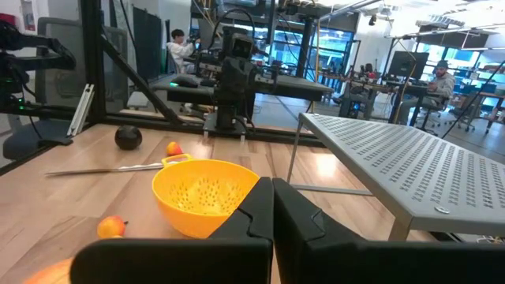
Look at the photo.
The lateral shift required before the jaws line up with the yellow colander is 0.088 m to the left.
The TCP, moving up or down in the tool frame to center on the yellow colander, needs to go 0.155 m down.
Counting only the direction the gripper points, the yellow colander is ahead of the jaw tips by 0.263 m.
